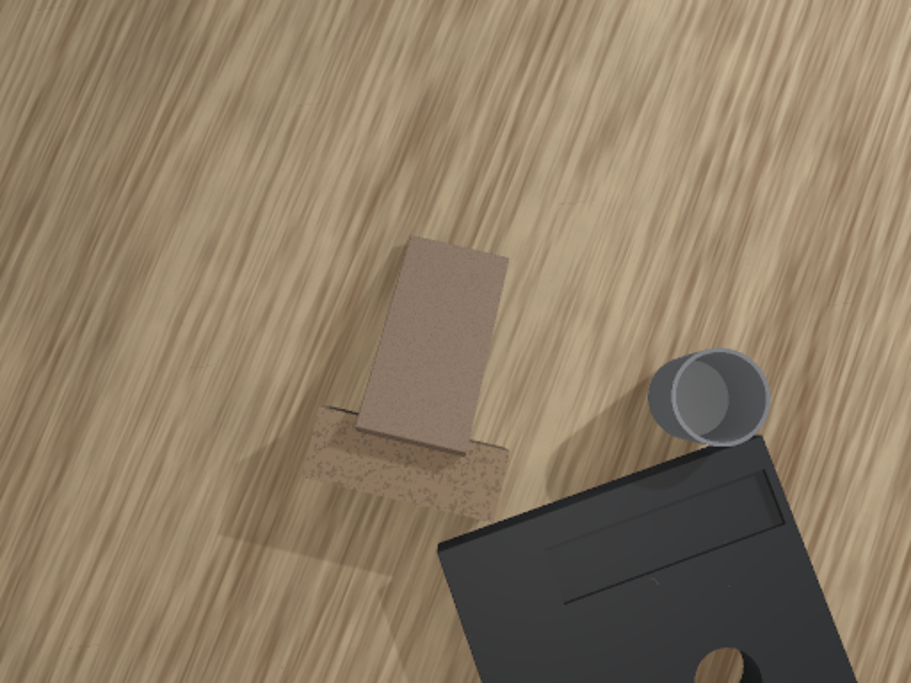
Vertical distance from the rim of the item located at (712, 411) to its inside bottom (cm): 4.9 centimetres
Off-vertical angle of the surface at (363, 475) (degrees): 90 degrees
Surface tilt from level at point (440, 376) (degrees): 19 degrees
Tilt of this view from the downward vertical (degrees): 5 degrees
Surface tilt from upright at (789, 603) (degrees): 90 degrees
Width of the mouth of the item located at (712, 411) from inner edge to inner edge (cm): 4.7 centimetres
